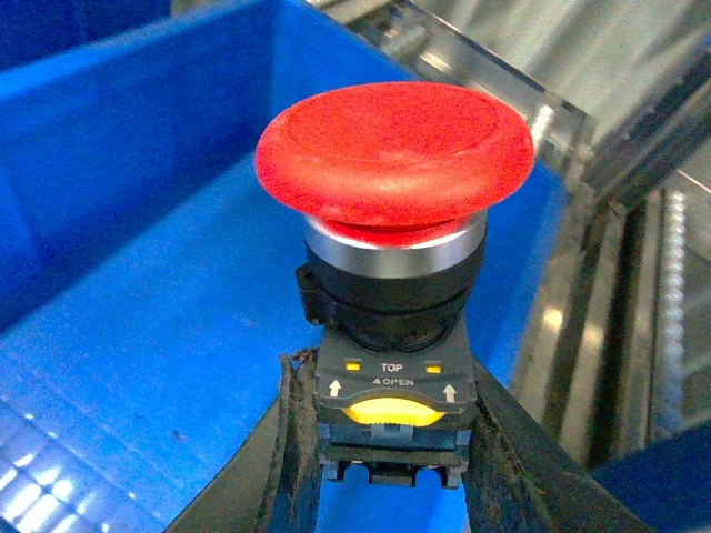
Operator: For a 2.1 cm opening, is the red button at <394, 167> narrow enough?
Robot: nope
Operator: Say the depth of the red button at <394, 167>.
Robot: It's roughly 62 mm from the lens.
